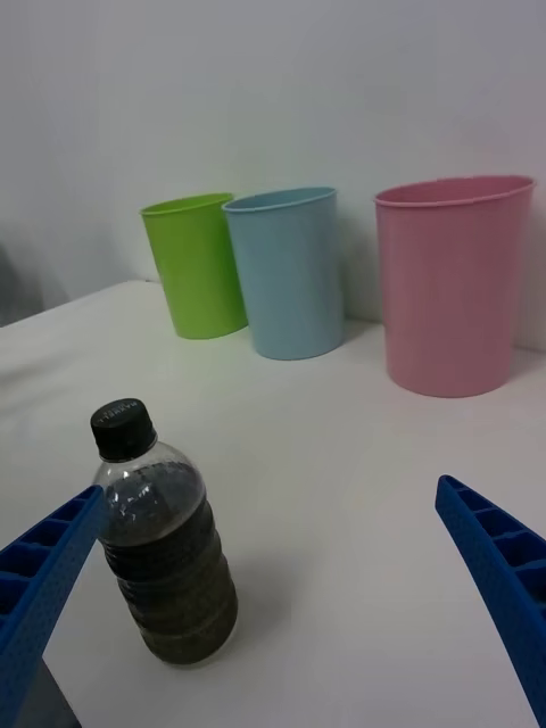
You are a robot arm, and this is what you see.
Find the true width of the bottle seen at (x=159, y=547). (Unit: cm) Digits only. 6.6
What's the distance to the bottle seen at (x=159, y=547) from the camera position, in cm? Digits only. 24.4
